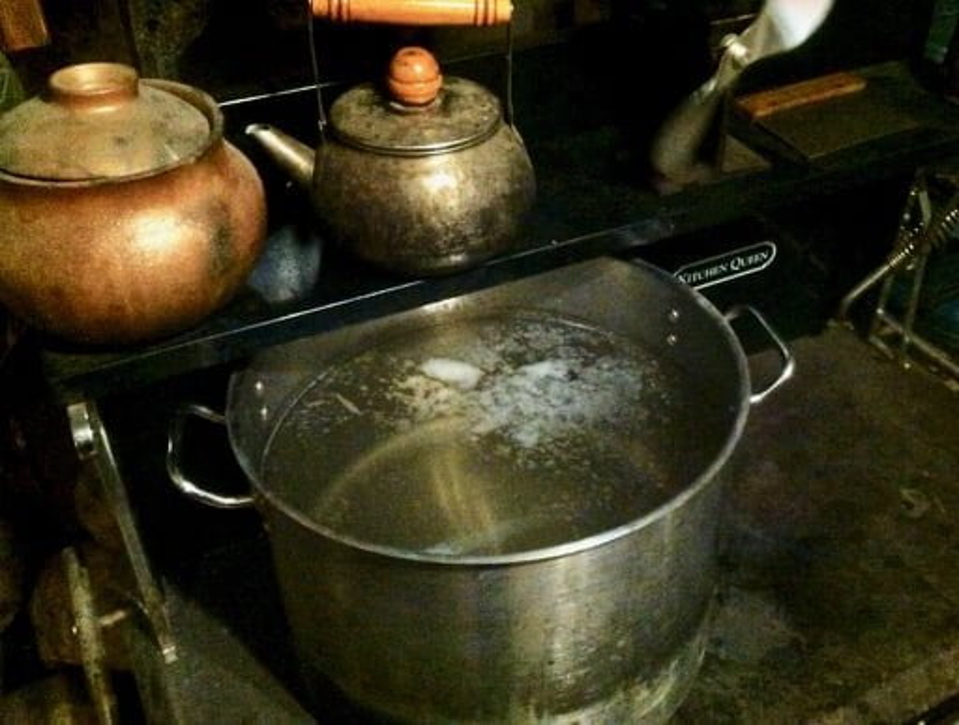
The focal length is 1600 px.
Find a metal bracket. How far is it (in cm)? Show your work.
Position in the image: (124, 517)
Edges: (79, 403), (175, 660)
Size in pixels = sqrt((175 - 79)^2 + (660 - 403)^2) = 274 px
Actual size: about 17.1 cm
Distance from the camera = focal length * actual size / size in pixels = 1600 * 17.1 / 274 = 99.9 cm
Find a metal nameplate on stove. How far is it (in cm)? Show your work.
Position in the image: (727, 265)
Edges: (677, 278), (778, 250)
Size in pixels = sqrt((778 - 677)^2 + (278 - 250)^2) = 105 px
Actual size: about 8.4 cm
Distance from the camera = focal length * actual size / size in pixels = 1600 * 8.4 / 105 = 128.0 cm
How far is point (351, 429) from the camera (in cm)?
113.0
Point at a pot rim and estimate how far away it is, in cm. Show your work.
Position in the image: (553, 549)
Edges: (265, 512), (748, 414)
Size in pixels = sqrt((748 - 265)^2 + (512 - 414)^2) = 493 px
Actual size: about 28.3 cm
Distance from the camera = focal length * actual size / size in pixels = 1600 * 28.3 / 493 = 91.8 cm
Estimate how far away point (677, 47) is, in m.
1.11
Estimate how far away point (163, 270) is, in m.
0.90
